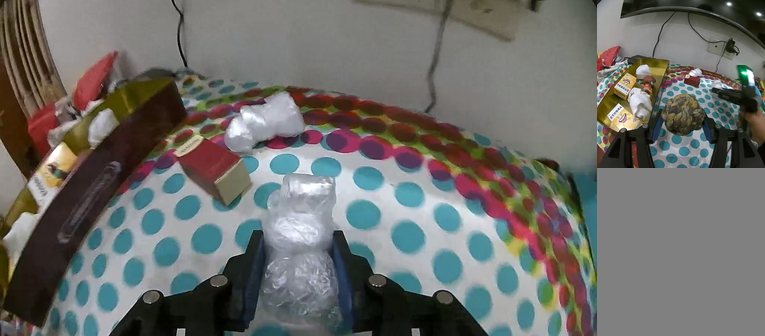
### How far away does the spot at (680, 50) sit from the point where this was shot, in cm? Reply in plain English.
That's 42 centimeters.

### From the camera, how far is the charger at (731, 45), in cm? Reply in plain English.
I'd say 31 centimeters.

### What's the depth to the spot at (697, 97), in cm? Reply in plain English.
27 centimeters, roughly.

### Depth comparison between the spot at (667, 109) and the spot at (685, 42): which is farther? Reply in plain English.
The spot at (685, 42) is deeper.

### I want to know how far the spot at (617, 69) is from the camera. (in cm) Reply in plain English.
Estimated at 32 centimeters.

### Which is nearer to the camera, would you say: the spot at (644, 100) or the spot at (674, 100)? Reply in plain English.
The spot at (674, 100) is closer to the camera.

